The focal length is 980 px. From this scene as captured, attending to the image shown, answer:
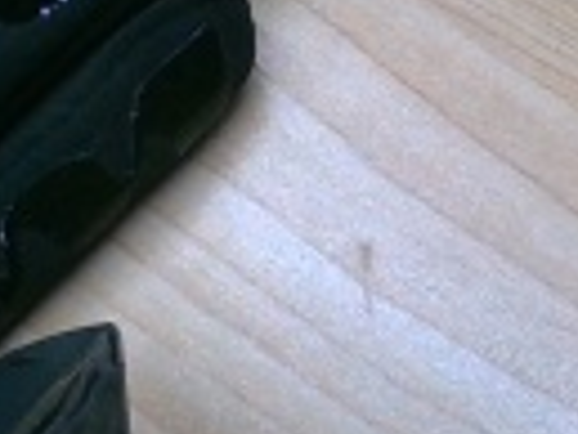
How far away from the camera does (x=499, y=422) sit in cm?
10.5

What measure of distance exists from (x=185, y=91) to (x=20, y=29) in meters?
0.02

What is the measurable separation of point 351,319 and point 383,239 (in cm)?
1.2

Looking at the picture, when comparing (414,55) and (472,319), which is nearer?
(472,319)

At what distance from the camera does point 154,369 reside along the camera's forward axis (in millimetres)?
113

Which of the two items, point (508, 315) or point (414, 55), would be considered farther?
point (414, 55)

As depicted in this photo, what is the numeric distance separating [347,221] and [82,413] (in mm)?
51

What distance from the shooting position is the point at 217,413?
10.9cm

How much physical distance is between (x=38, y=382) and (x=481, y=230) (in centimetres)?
6.0

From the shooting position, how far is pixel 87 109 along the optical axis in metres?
0.12

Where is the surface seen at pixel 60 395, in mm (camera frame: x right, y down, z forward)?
(-18, 14, 79)

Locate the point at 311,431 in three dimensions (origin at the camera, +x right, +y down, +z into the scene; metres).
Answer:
(0.003, 0.024, 0.106)

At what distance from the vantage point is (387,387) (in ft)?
0.36

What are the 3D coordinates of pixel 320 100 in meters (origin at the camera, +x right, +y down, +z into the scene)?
(0.005, -0.015, 0.134)

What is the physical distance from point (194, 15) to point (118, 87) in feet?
0.05

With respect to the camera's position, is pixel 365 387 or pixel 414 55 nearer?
pixel 365 387

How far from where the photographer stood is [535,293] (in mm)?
114

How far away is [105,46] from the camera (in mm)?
124

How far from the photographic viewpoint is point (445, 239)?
0.12 metres

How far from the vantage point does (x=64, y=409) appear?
0.08m
